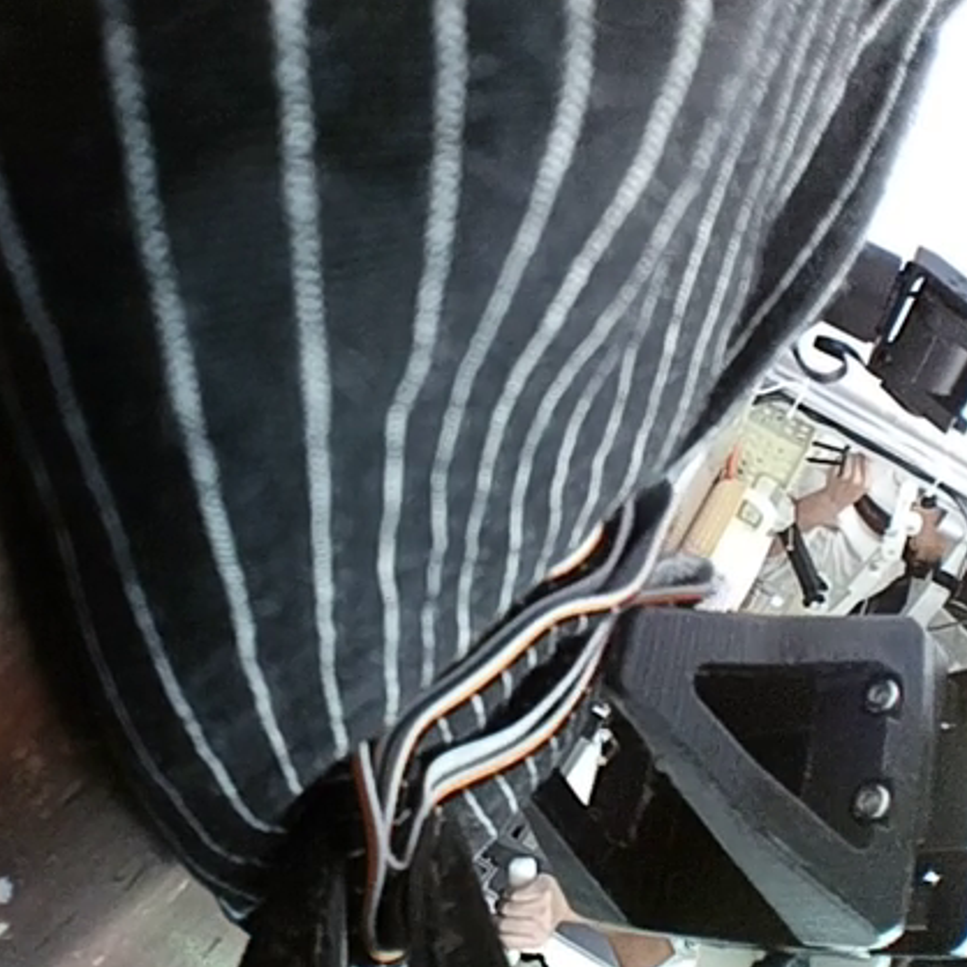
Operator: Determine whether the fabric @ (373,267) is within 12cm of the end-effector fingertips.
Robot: yes
